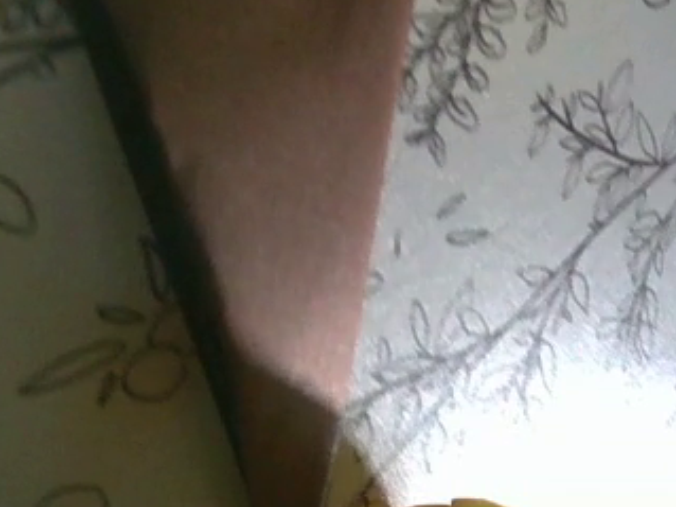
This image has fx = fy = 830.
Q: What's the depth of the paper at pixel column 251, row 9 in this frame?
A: about 6.2 centimetres
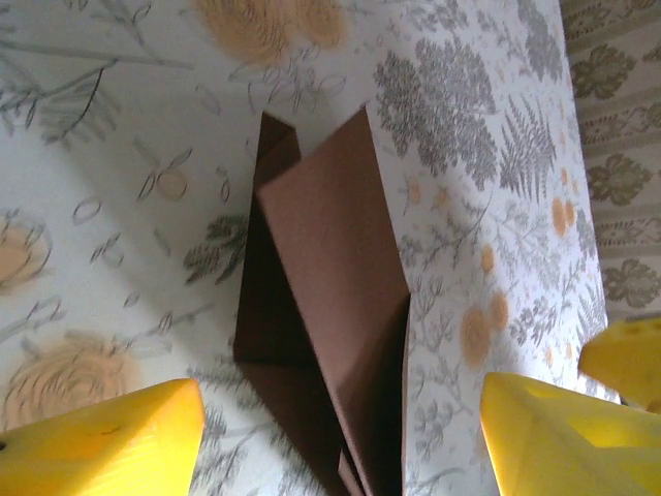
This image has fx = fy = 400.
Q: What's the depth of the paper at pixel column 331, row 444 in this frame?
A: about 16.3 centimetres
